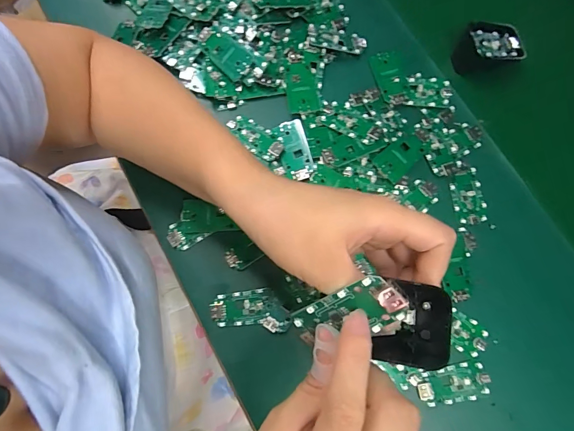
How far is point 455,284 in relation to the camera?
333 mm

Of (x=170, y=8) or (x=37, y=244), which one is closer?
(x=37, y=244)

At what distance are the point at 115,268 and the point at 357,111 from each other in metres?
0.273

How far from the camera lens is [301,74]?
1.218ft

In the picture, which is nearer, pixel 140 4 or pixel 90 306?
pixel 90 306

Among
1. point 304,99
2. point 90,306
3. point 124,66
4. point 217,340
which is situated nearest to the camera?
point 90,306

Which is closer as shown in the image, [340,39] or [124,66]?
[124,66]

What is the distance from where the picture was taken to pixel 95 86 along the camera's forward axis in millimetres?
252

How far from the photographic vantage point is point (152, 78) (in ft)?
0.831

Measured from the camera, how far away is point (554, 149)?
0.435 metres

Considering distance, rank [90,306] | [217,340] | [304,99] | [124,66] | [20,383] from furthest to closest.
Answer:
[304,99] > [217,340] > [124,66] > [90,306] > [20,383]

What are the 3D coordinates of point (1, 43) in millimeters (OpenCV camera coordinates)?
(-150, -91, 187)

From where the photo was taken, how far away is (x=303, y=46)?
1.230ft

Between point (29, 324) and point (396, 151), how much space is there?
0.319 m

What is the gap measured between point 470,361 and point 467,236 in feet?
0.376

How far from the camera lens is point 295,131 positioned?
0.363 meters

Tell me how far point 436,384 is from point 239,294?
0.636 ft

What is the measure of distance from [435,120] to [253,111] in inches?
7.49

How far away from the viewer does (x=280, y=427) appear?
0.178m

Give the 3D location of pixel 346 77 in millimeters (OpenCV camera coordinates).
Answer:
(65, -148, 383)

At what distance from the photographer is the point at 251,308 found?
33.1 centimetres

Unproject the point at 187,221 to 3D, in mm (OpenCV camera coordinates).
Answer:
(-97, 6, 344)

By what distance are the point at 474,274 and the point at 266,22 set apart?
1.108ft
